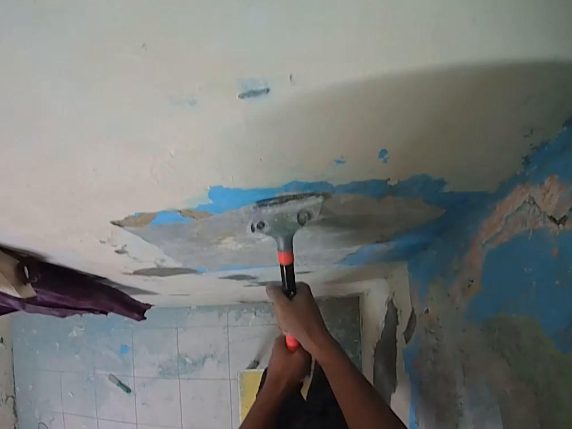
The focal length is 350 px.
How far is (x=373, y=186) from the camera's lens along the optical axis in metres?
0.43

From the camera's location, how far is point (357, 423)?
40.0 cm

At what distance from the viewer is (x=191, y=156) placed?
0.33 m

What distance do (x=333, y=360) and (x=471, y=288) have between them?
28.0 cm

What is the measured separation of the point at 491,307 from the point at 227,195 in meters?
0.42

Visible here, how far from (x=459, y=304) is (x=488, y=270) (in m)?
0.14

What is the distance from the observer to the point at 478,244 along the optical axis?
509 millimetres

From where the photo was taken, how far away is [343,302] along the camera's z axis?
186.4 cm

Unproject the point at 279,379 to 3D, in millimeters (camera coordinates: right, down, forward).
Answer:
(-5, 248, 486)

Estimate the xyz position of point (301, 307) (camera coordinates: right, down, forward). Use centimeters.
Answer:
(2.3, 12.9, 47.4)

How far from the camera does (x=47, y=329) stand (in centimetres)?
190.9

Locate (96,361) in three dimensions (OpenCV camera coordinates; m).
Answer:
(-1.177, 0.893, 1.798)

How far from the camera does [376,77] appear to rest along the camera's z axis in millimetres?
255

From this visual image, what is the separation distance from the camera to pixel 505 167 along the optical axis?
0.38 meters

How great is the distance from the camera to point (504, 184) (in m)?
0.42
